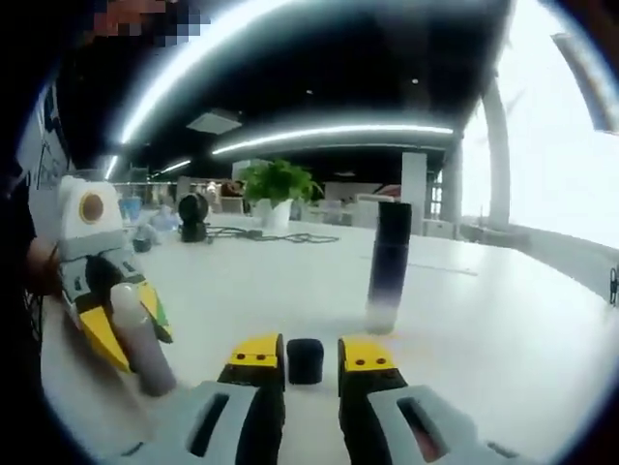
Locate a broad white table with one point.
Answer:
(503, 329)

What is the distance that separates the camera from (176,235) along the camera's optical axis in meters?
0.57

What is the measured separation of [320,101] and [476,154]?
2.70 m

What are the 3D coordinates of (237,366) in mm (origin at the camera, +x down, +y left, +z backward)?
(53, 34, -69)

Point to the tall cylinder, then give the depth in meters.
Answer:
[389, 266], 0.174 meters

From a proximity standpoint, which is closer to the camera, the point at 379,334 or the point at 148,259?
the point at 379,334

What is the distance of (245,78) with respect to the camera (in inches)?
85.23

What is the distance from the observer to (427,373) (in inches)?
4.38

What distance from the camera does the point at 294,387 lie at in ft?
0.36

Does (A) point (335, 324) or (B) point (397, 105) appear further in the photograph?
(B) point (397, 105)

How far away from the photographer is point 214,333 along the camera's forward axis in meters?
0.16

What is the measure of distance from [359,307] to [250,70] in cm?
311.4

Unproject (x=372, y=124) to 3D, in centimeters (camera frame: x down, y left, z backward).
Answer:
(-221.5, -103.2, -344.0)

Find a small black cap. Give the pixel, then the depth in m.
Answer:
[306, 360], 0.112 m

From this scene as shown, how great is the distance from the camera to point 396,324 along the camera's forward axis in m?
0.19

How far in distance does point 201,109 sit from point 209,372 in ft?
13.73

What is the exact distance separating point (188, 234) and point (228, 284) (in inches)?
13.60

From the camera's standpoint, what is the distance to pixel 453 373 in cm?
10.5

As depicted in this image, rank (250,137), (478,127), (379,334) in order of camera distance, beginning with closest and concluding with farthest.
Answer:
(379,334) < (478,127) < (250,137)

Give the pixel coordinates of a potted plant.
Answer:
(276, 189)

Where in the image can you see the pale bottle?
(140, 339)

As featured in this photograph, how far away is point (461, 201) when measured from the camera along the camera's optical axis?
3.23 metres
